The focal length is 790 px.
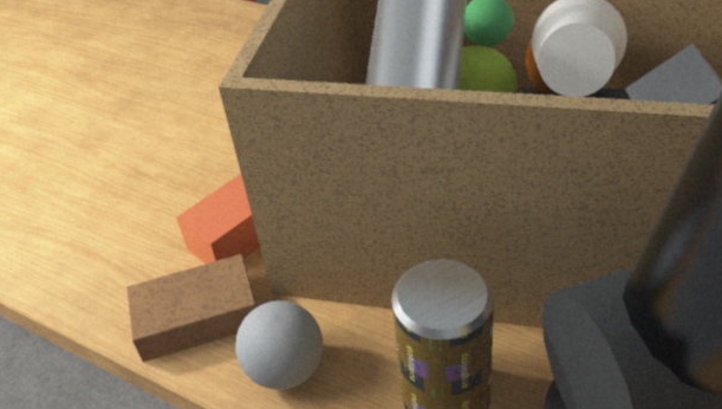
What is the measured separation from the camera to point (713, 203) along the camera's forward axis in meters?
0.321

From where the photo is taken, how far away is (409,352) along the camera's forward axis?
52.0 cm

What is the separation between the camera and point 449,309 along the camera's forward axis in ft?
1.653

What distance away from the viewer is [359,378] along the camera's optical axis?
61.7cm

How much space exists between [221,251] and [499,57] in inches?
11.47

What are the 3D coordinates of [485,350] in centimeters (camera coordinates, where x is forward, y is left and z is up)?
(52.1, -8.2, -9.6)

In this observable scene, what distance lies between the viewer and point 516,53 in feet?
2.614

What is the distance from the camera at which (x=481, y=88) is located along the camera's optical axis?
0.645 metres

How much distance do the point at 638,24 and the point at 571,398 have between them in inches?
15.99

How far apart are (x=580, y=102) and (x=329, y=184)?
0.621 feet

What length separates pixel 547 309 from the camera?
48.9 cm

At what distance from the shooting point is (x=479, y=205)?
55.7 centimetres

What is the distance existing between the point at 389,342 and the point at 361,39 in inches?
13.47

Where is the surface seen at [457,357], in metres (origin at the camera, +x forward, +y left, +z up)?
(0.507, -0.062, -0.098)

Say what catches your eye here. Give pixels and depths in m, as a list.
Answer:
- ball [279, 345]: 0.573 m
- can [444, 344]: 0.497 m
- box [189, 307]: 0.644 m
